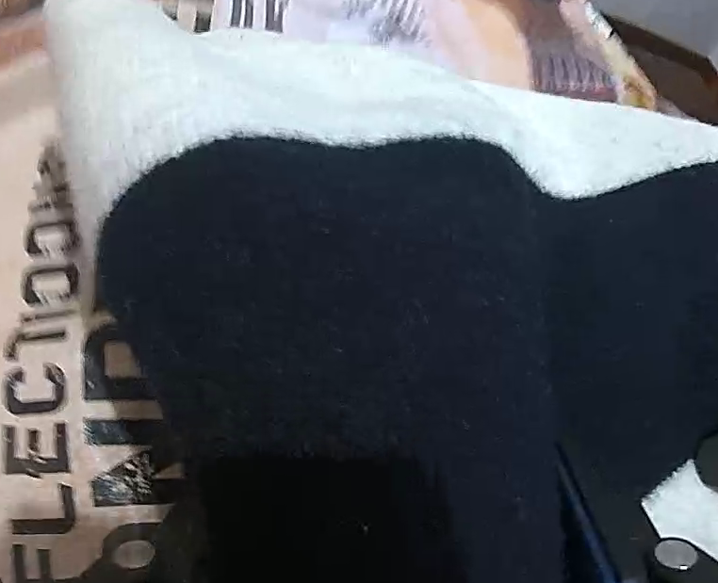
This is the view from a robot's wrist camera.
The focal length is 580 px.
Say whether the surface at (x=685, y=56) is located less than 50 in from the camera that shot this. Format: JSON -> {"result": false}
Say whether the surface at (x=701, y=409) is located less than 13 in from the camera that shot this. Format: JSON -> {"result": true}
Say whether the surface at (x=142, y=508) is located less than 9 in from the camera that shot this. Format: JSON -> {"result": true}
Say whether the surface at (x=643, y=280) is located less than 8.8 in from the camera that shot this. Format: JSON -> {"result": true}
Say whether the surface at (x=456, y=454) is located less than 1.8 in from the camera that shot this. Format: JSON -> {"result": false}
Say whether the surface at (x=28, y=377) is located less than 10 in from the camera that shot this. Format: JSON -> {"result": true}
